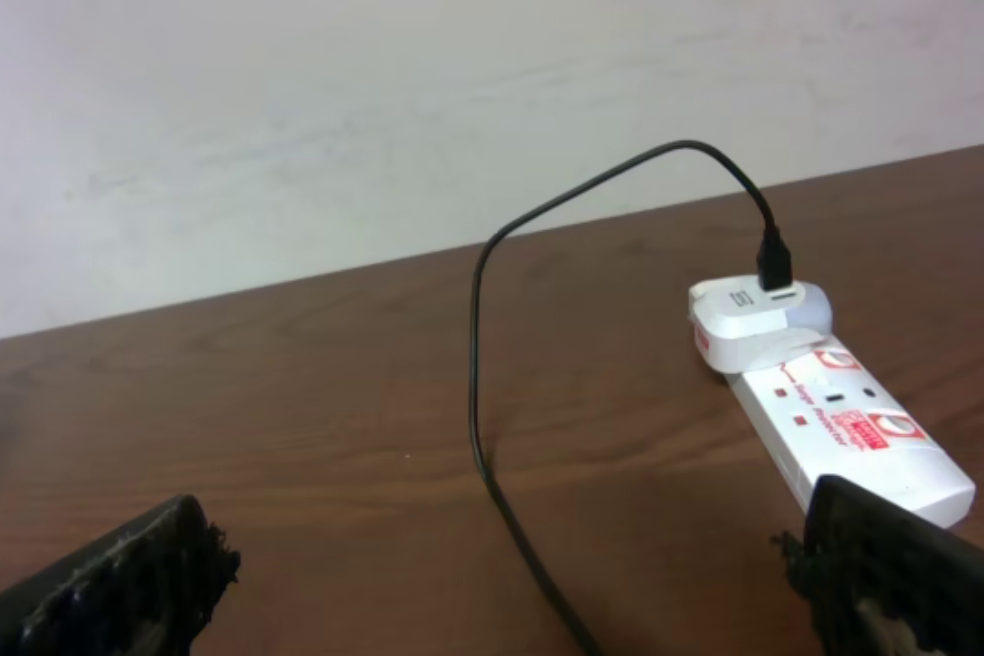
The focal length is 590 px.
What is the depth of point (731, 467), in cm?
30.1
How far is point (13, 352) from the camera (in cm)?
65.5
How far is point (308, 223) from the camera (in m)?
0.615
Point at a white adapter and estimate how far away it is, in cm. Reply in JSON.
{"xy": [758, 327], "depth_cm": 31.6}
